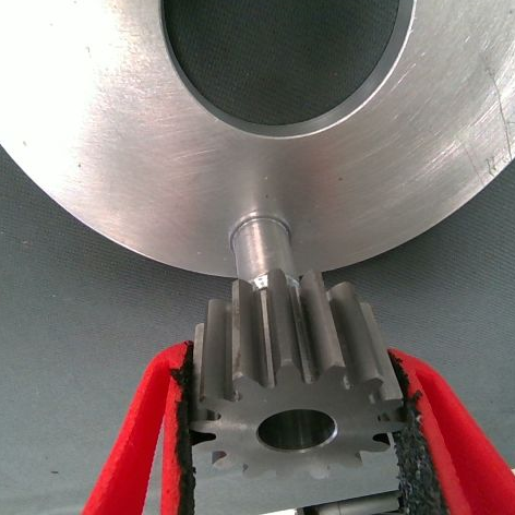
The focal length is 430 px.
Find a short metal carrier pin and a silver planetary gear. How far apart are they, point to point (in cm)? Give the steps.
Short metal carrier pin: pixel (261, 244), depth ≈ 10.2 cm
Silver planetary gear: pixel (299, 382), depth ≈ 7.1 cm
Difference across the image ≈ 2.5 cm
Depth difference = 10.2 − 7.1 = 3.1 cm
Distance = √(difference across the image² + depth difference²) = √(2.5² + 3.1²) = 4.0 cm
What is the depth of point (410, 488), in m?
0.08
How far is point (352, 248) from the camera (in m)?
0.12
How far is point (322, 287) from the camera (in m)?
0.08
